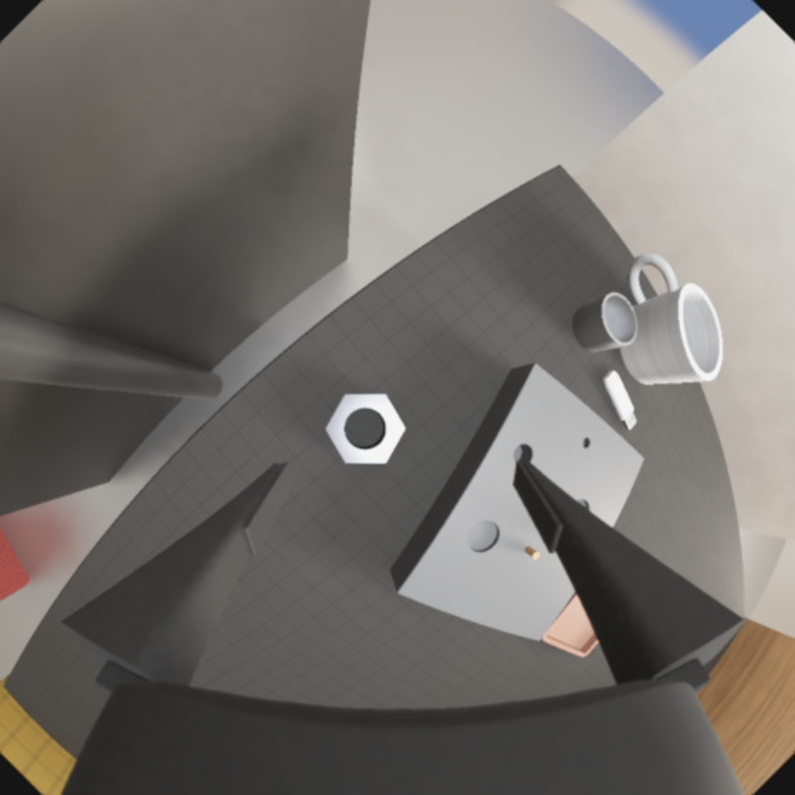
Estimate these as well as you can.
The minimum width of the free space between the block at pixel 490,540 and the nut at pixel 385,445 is 4.6 centimeters.
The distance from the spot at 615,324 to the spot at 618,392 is 5.5 centimeters.
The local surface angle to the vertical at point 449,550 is 90 deg.
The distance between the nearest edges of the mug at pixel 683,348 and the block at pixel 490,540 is 6.8 centimeters.
